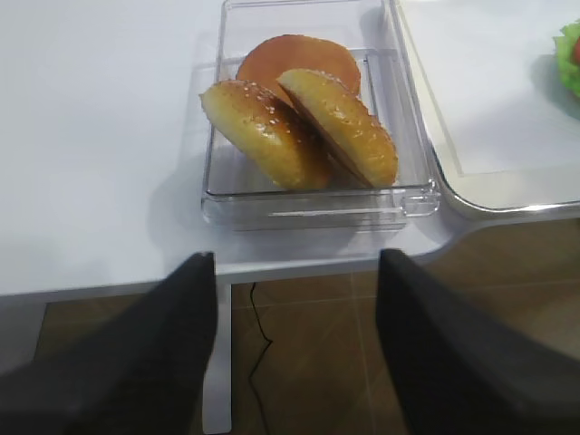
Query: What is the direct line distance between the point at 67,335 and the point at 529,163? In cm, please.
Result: 110.9 cm
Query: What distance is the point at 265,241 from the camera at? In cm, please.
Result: 29.0 cm
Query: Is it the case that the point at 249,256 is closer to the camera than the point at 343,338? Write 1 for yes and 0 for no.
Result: 1
